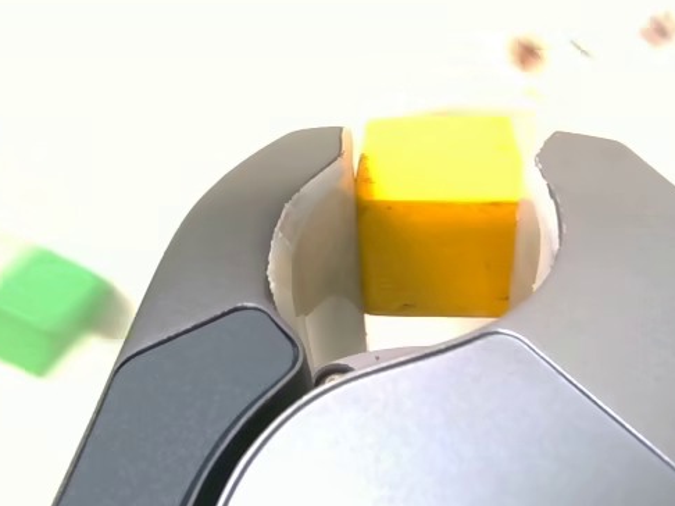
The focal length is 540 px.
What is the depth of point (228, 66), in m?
0.204
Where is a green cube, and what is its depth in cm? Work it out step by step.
Position in the image: (47, 300)
Endpoints: (1, 275), (71, 343)
Span in pixels = sqrt((71 - 1)^2 + (343 - 275)^2) = 98 px
True span: about 4.5 cm
Depth = focal length * true span / span in pixels = 540 * 4.5 / 98 = 24.8 cm
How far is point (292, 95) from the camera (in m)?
0.205
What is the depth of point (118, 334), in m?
0.295
